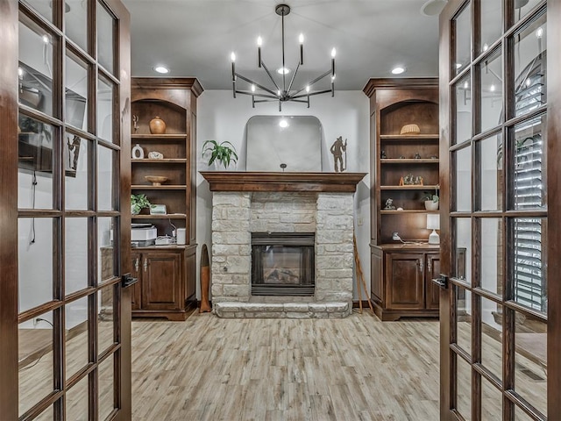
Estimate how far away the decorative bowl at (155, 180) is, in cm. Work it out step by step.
Opposite edges: (145, 179), (168, 179)
True size ≈ 29.0 cm
Apparent size = 168 - 145 = 23 px
Focal length ≈ 350 px
Depth = focal length × true size / apparent size = 350 × 29.0 / 23 = 441.3 cm
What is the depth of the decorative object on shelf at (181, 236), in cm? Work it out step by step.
Opposite edges: (181, 228), (181, 245)
True size ≈ 21.0 cm
Apparent size = 245 - 228 = 17 px
Depth = focal length × true size / apparent size = 350 × 21.0 / 17 = 432.4 cm
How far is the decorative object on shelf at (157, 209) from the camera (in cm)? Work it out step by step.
Opposite edges: (149, 209), (166, 209)
True size ≈ 21.4 cm
Apparent size = 166 - 149 = 17 px
Depth = focal length × true size / apparent size = 350 × 21.4 / 17 = 440.6 cm
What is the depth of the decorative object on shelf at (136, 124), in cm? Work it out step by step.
Opposite edges: (135, 114), (135, 133)
True size ≈ 24.2 cm
Apparent size = 133 - 114 = 19 px
Depth = focal length × true size / apparent size = 350 × 24.2 / 19 = 445.8 cm
